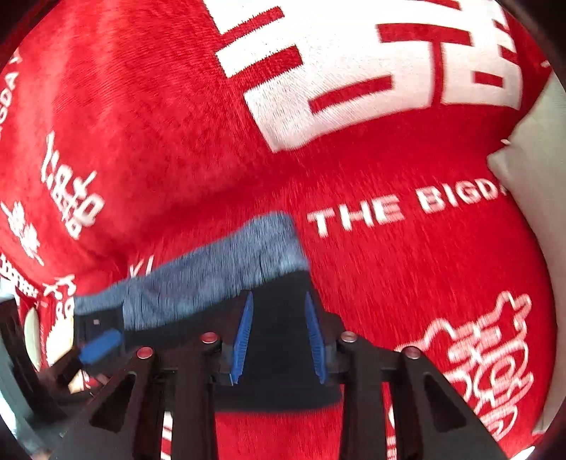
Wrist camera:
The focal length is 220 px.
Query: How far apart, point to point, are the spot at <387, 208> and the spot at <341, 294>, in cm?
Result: 10
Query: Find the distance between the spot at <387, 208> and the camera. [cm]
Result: 20
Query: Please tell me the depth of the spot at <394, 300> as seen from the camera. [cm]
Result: 17
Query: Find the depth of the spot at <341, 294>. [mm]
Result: 191
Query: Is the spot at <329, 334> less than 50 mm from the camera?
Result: no
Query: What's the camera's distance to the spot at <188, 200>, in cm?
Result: 25
